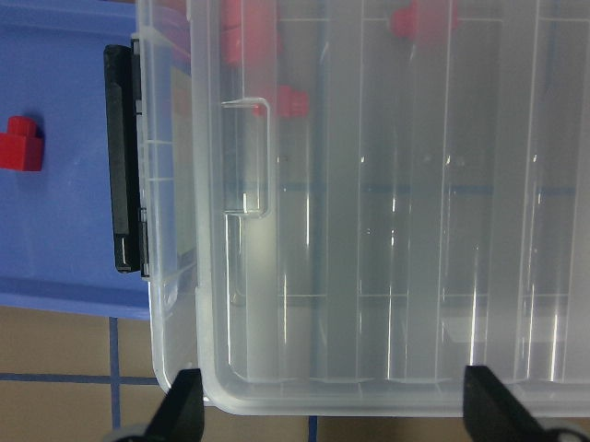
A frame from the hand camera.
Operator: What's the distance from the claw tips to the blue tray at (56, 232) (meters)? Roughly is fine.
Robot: 0.44 meters in a straight line.
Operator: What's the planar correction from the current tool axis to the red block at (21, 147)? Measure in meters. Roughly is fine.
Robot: You'd move 0.30 meters to the left and 0.10 meters up.
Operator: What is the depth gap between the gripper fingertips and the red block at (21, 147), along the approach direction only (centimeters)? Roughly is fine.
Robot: I'd say 30 centimeters.
